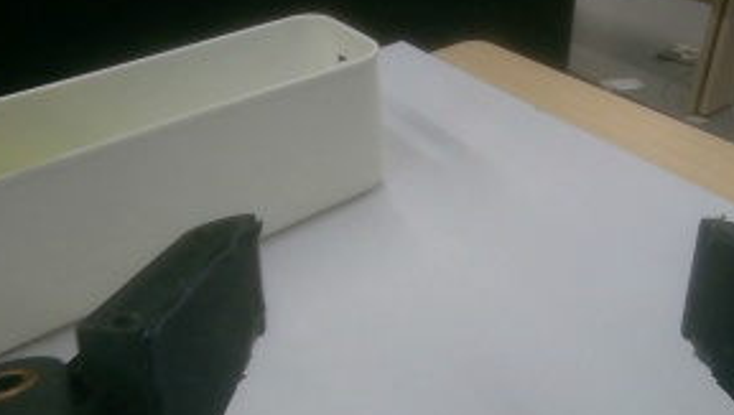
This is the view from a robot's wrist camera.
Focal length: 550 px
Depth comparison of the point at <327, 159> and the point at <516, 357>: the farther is the point at <327, 159>.
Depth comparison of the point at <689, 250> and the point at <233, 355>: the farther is the point at <689, 250>.
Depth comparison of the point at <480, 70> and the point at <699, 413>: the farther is the point at <480, 70>.
